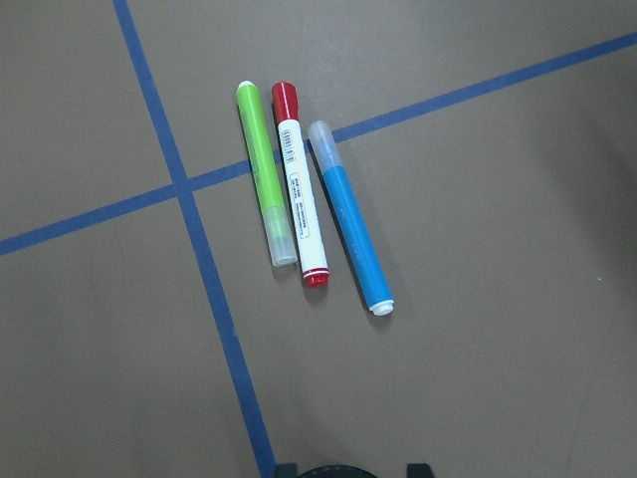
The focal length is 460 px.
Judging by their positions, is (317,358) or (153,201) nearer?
(317,358)

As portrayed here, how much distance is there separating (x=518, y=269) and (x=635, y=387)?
0.302 ft

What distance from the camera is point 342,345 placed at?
0.894 ft

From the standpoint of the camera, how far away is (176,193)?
0.998ft

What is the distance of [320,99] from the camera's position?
1.082 feet

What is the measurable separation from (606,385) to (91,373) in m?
0.297

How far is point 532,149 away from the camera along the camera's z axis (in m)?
0.317

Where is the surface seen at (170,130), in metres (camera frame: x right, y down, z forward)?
(-0.102, -0.076, 0.320)

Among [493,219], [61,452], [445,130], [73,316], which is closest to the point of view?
[61,452]

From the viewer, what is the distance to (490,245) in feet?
0.964

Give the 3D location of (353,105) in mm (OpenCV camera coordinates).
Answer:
(25, -97, 328)

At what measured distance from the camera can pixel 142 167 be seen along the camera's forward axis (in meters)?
0.310

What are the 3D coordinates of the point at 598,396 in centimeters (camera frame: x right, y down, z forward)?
(16.1, 8.9, 26.4)

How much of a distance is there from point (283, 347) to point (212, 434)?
0.061 m

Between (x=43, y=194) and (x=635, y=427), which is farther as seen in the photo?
(x=43, y=194)

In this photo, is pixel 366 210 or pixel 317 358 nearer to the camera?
pixel 317 358

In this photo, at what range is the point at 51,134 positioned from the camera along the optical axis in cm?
31.7

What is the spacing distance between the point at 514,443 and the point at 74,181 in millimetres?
314

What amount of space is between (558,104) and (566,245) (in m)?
0.108

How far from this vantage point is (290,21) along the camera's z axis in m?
0.352

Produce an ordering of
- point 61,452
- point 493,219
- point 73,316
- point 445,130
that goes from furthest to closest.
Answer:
point 445,130 > point 493,219 > point 73,316 > point 61,452

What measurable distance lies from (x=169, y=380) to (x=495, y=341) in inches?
7.53

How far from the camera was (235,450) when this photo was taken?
9.95 inches
